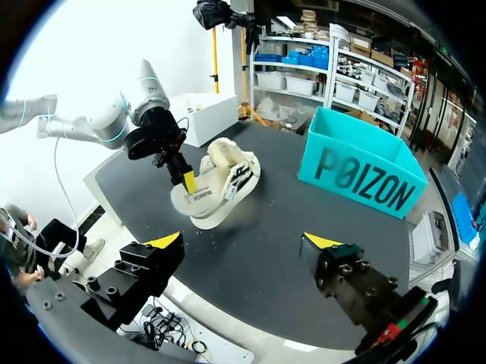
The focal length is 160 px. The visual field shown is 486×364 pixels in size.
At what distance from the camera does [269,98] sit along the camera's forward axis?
2.487 m

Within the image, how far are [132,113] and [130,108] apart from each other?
0.017m

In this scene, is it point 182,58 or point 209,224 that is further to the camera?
point 182,58

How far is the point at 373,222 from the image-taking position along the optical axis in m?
0.316

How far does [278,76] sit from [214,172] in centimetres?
225.5

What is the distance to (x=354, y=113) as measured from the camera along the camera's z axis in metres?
1.402

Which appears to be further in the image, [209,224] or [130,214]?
[130,214]

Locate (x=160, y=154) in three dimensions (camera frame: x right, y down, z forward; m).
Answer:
(-0.166, -0.052, 0.289)

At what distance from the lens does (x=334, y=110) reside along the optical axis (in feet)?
6.071

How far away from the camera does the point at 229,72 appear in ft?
6.585

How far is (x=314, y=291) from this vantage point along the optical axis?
0.224 m

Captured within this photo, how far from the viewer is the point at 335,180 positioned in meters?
0.381

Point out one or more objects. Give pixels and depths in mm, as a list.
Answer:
- teal shoebox (365, 170): 315 mm
- pale shoe (221, 186): 341 mm

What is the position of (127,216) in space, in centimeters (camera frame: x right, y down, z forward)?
(-32.2, 10.4, 35.5)

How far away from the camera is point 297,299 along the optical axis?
0.714ft

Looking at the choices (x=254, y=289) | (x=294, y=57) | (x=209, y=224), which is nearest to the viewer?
(x=254, y=289)

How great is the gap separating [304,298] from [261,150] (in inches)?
19.06

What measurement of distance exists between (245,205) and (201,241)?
5.30 inches
